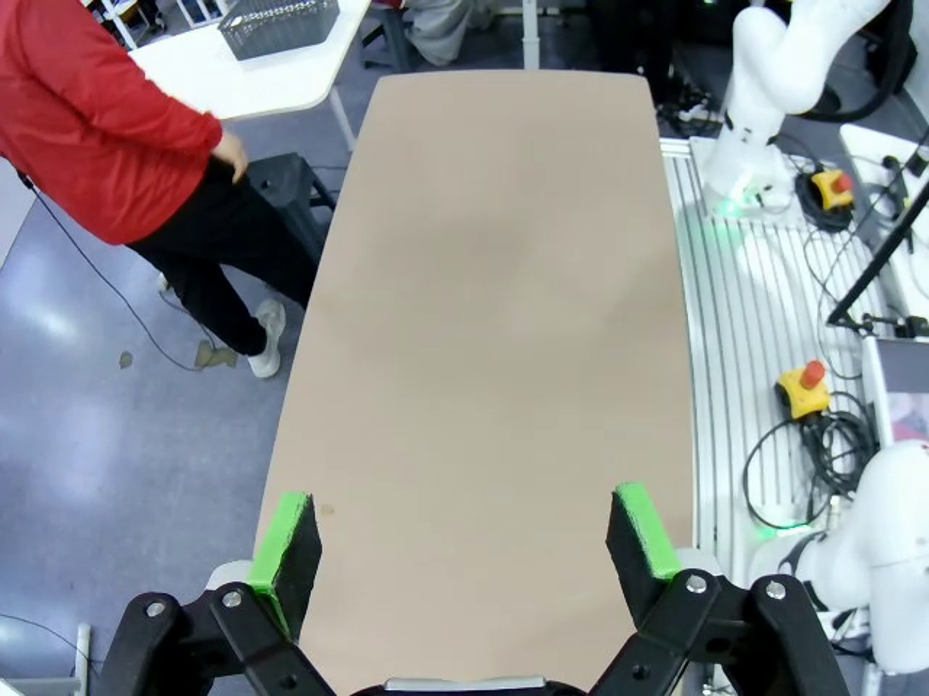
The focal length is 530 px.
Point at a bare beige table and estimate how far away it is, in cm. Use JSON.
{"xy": [492, 334], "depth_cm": 78.0}
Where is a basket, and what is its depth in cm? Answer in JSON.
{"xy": [276, 22], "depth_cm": 114.2}
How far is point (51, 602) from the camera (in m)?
1.506
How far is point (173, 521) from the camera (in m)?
1.622
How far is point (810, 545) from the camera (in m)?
0.561
